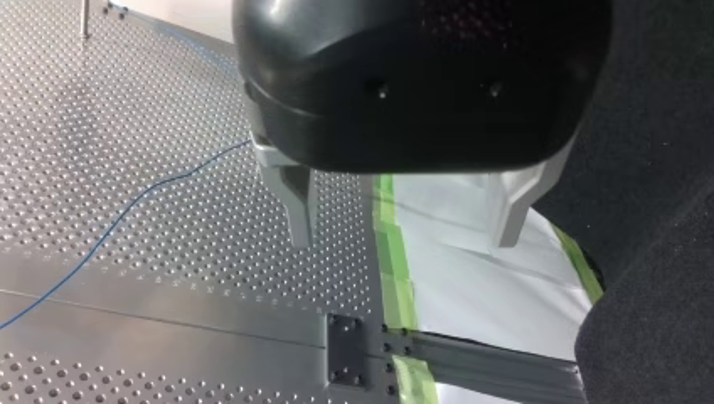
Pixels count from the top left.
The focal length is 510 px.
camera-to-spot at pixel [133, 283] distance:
57.1 centimeters
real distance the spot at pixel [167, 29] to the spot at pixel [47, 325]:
74.5 centimeters
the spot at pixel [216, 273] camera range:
64.4 centimeters
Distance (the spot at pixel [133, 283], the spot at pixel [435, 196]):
58.5 centimeters
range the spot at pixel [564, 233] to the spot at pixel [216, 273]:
70.4 centimeters
